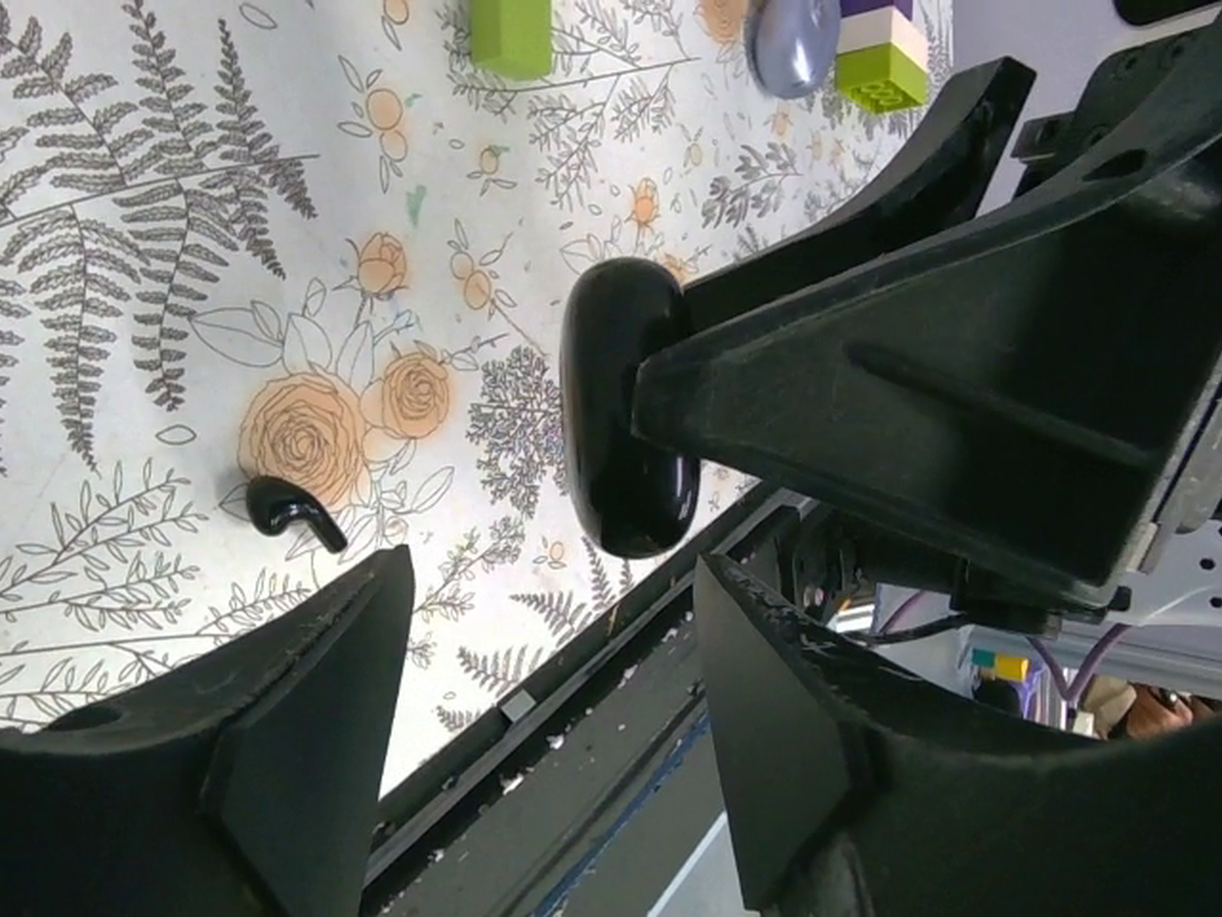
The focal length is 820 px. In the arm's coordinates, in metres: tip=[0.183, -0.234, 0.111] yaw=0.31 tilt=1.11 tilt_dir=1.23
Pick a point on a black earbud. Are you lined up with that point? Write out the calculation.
Black earbud: pixel (279, 501)
Where the gripper would land if it went straight down: (283, 524)
Gap right in the picture: about 0.000 m
Gap up in the picture: about 0.005 m
Picture right, in the arm's axes = (cos(yaw), sin(yaw)) = (cos(0.31), sin(0.31)) = (0.952, 0.305)
Picture up, in the arm's axes = (-sin(yaw), cos(yaw)) = (-0.305, 0.952)
Move = gap right * picture right + gap up * picture up = 0.000 * (0.952, 0.305) + 0.005 * (-0.305, 0.952) = (-0.002, 0.005) m
New position = tip + move = (0.183, -0.234) + (-0.002, 0.005) = (0.181, -0.229) m
Length of the move = sqrt((-0.002)^2 + 0.005^2) = 0.005 m
Lined up (within 0.02 m)? 0.005 < 0.02, so yes
